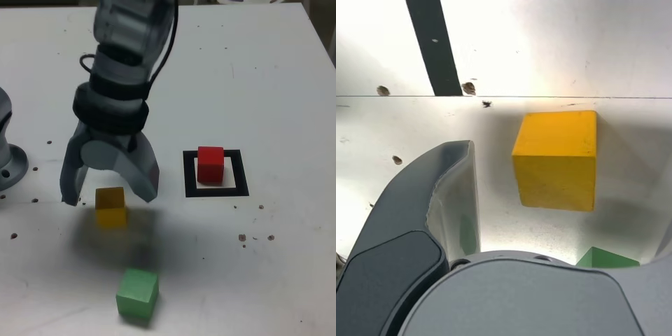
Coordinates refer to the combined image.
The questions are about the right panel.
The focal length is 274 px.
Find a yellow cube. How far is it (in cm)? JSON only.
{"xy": [555, 161], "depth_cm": 13.3}
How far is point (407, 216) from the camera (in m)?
0.081
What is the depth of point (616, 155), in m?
0.165
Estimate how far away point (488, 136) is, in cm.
18.7
